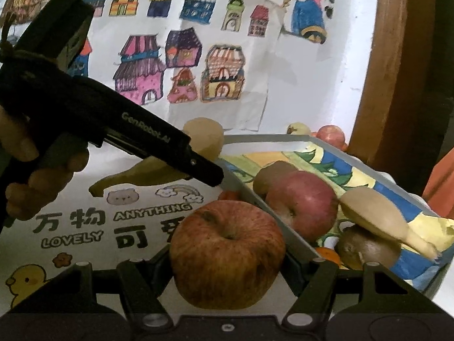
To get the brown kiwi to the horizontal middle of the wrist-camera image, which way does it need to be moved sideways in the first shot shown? left
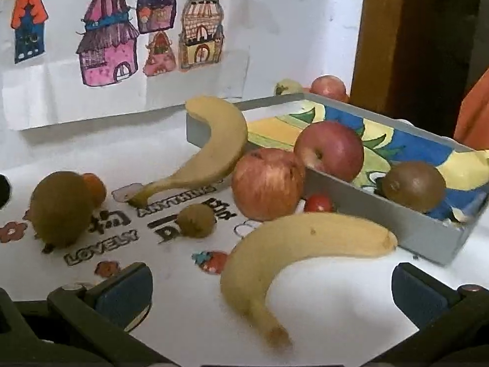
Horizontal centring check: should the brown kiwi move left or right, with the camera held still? right
